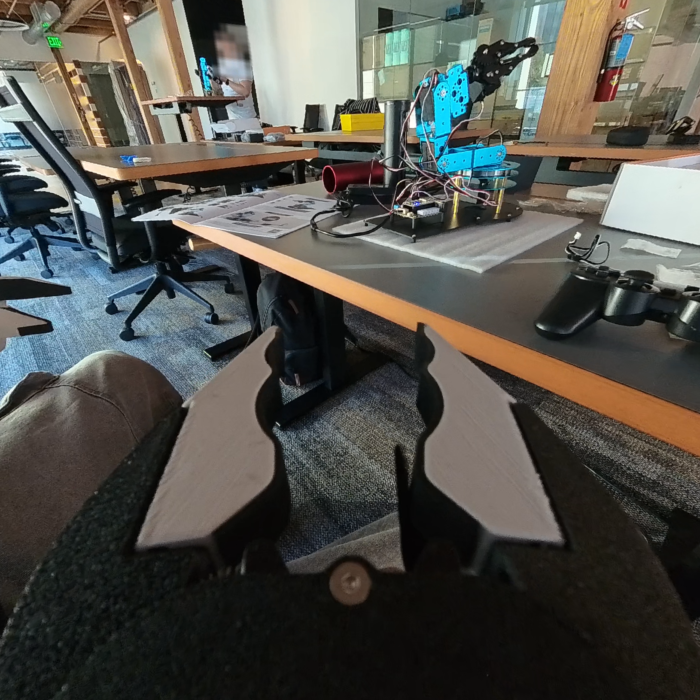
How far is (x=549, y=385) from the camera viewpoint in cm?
27.8

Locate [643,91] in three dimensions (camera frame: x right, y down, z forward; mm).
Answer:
(2908, -2542, 3469)

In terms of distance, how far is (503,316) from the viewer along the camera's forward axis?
329 mm

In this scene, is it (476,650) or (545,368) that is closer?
(476,650)

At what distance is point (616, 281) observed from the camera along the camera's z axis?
0.27 meters

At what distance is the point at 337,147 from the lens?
2335 millimetres

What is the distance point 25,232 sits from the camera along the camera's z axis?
3550 millimetres

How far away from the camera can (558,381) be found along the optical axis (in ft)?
0.89

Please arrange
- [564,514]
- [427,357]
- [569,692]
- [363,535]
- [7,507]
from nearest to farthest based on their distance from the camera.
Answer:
[569,692]
[564,514]
[427,357]
[7,507]
[363,535]

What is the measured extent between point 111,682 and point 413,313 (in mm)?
341

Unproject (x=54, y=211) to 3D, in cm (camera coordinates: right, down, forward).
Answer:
(-242.9, -113.5, 294.6)

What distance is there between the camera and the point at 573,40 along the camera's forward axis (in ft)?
7.17

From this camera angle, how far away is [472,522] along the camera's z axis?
2.45 inches

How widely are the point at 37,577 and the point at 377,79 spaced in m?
6.28

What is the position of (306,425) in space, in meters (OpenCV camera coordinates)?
(-0.146, 0.266, 1.185)

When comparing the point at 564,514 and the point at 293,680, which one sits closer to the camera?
the point at 293,680

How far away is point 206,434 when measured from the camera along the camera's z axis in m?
0.08

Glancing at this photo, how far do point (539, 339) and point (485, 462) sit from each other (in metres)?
0.26

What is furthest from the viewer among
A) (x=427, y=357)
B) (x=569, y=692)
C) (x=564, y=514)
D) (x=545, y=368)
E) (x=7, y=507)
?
(x=545, y=368)

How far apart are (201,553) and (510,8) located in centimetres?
564.3

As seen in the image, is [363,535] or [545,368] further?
[363,535]

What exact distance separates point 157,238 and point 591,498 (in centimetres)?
180.5

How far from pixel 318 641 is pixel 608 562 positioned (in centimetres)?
4.9
